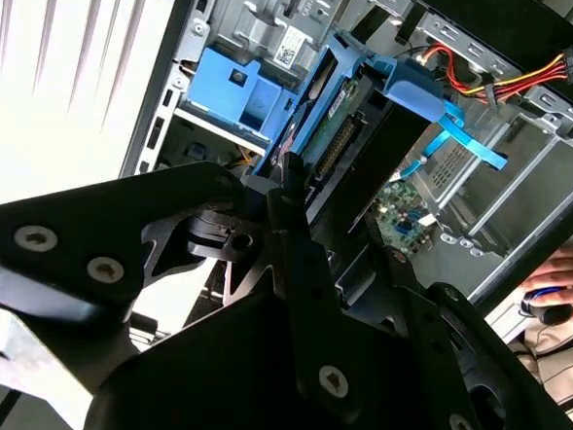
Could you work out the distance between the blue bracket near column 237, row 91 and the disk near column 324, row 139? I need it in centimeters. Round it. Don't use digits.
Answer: fourteen centimetres
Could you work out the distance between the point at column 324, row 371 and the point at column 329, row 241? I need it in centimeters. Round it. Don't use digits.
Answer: seven centimetres
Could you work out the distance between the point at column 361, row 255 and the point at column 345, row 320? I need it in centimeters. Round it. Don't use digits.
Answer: five centimetres
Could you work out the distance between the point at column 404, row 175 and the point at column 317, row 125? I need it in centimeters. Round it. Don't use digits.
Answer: twenty-seven centimetres
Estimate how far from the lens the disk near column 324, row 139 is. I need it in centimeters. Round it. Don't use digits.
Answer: fourteen centimetres
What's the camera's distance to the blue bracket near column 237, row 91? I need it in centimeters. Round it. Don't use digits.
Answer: twenty-seven centimetres
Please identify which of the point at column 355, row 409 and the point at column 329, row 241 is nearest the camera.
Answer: the point at column 355, row 409
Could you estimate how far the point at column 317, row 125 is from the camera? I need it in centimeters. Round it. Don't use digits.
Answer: sixteen centimetres
